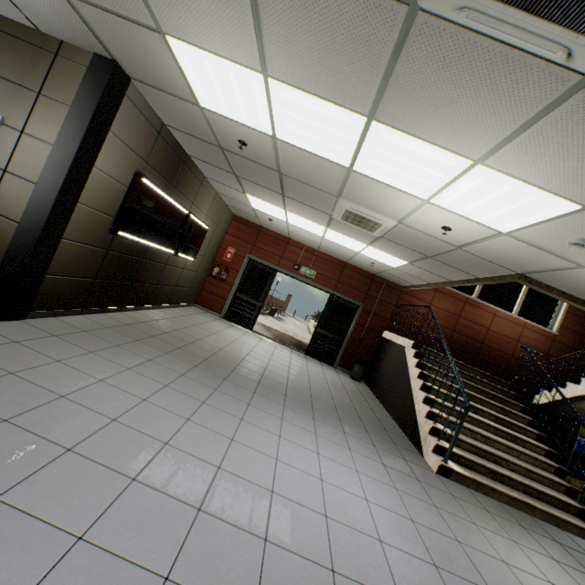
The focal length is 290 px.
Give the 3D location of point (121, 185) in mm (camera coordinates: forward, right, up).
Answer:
(4301, -2520, 1579)

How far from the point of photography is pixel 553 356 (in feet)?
30.6

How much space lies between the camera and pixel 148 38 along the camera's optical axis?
9.05 ft

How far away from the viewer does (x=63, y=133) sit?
11.1 ft

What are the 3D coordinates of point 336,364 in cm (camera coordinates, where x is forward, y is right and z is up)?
(945, 143, -232)

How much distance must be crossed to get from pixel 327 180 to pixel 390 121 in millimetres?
1687

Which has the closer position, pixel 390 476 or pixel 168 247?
pixel 390 476

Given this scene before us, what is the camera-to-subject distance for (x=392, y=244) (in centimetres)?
569

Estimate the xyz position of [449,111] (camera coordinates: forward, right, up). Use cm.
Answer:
(212, 114, 132)

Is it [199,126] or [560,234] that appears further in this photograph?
[199,126]

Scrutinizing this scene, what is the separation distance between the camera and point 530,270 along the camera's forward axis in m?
4.17

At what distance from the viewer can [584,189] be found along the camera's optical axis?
230cm

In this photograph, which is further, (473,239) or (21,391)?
(473,239)

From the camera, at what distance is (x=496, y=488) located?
4.39 meters

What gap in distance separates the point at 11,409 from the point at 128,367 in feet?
4.59

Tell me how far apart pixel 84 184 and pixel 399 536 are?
514 centimetres

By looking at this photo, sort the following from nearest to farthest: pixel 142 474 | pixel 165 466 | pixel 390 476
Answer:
pixel 142 474 < pixel 165 466 < pixel 390 476

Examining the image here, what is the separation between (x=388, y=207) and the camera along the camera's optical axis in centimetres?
412

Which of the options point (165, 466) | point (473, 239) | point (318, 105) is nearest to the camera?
point (165, 466)

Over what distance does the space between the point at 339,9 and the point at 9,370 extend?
3.77 m

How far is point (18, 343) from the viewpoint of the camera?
3086 mm

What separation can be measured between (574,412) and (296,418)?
17.4ft

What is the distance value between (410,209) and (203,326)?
5486mm
